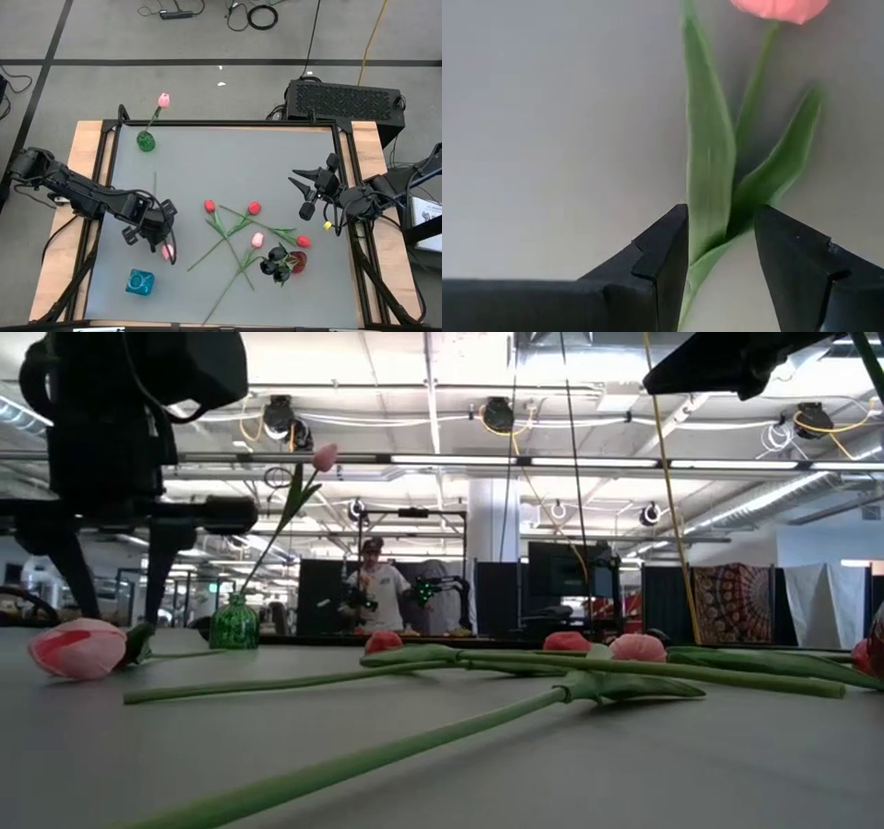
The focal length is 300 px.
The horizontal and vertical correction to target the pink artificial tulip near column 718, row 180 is 0.003 metres to the left and 0.013 metres up.
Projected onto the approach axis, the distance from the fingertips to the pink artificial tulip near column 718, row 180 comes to 0.007 metres.
